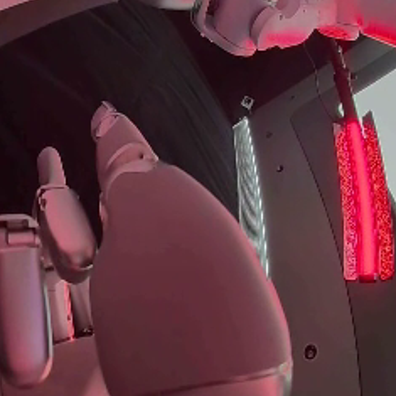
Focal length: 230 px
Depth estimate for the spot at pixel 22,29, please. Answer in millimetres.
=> 273 mm
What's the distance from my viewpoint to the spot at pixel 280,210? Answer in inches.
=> 75.3 in
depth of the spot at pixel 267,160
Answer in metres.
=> 2.263 m
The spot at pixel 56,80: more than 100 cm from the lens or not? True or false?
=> false
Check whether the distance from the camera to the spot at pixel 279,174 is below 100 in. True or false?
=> true
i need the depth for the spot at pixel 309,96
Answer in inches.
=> 93.6 in
